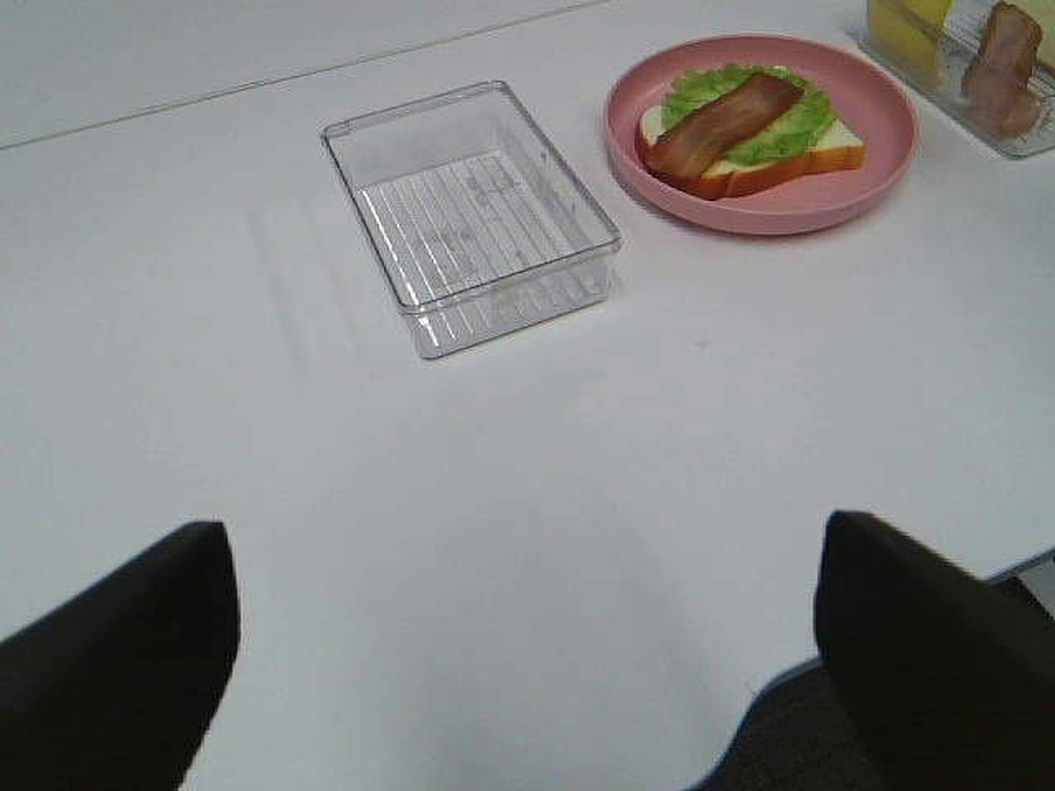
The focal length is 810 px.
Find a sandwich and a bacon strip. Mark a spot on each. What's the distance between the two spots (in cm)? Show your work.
Sandwich: at (737, 131), depth ≈ 54.8 cm
Bacon strip: at (694, 144), depth ≈ 54.1 cm
Difference across the image ≈ 3.2 cm
Depth difference = 54.8 - 54.1 = 0.7 cm
Total distance = √(difference across the image² + depth difference²) = √(3.2² + 0.7²) = 3.3 cm
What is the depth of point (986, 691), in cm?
8.3
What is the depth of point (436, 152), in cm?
58.4
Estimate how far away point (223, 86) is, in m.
0.673
